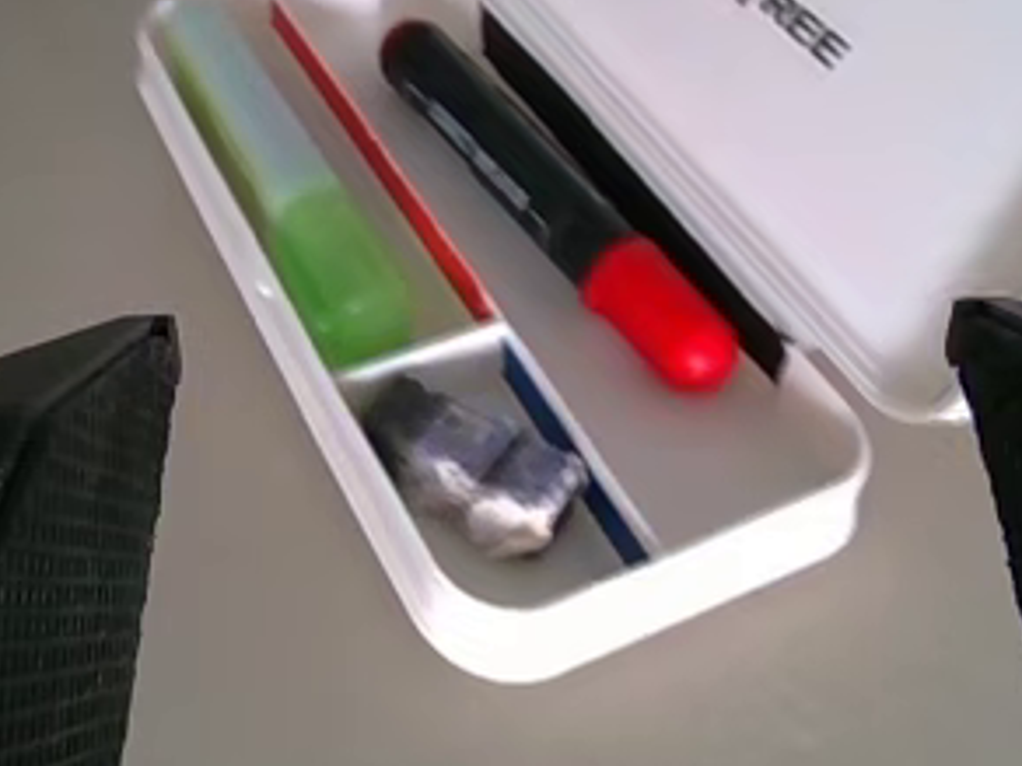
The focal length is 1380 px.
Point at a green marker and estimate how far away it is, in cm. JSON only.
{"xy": [327, 253], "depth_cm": 27.9}
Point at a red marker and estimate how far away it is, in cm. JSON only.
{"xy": [624, 278], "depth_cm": 28.3}
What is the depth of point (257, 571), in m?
0.248
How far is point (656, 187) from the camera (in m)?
0.299
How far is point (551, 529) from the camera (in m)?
0.244
